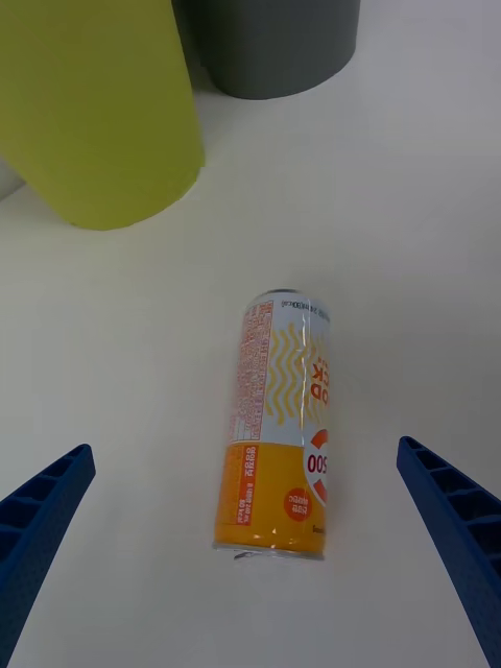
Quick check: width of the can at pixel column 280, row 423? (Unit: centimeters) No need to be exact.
Roughly 5 centimeters.
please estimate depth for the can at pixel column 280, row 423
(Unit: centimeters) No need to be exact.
It's about 20 centimeters away.
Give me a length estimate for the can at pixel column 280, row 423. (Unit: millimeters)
Probably 131 millimeters.
